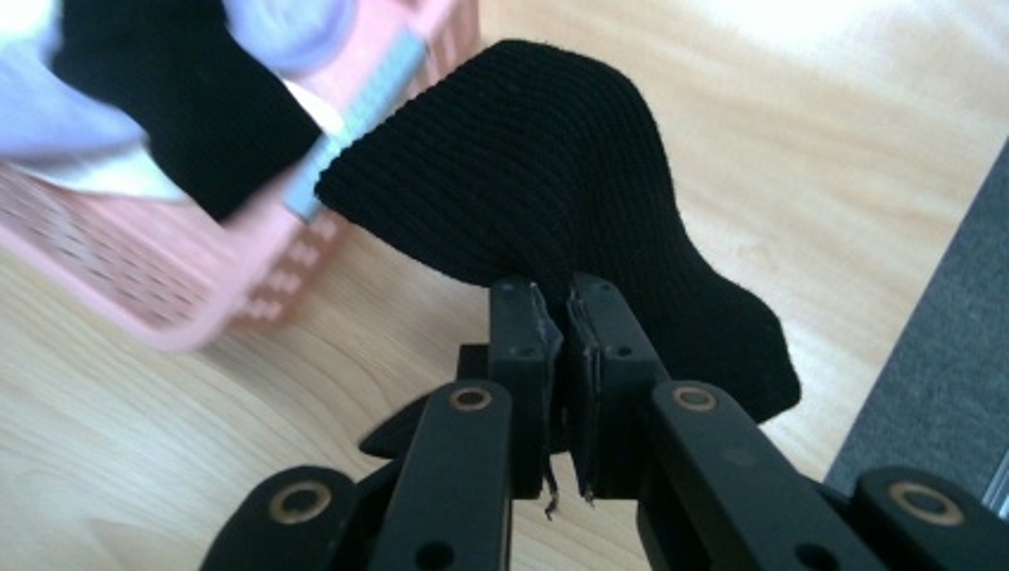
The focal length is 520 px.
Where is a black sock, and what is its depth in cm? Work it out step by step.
Location: (153, 55)
Edges: (141, 125), (228, 31)
Apparent size = sqrt((228 - 141)^2 + (125 - 31)^2) = 128 px
True size: about 6.5 cm
Depth = focal length * true size / apparent size = 520 * 6.5 / 128 = 26.4 cm
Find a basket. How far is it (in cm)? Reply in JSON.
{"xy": [186, 279], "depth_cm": 26.3}
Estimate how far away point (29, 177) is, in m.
0.25
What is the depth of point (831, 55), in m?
0.27
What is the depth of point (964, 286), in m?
0.86
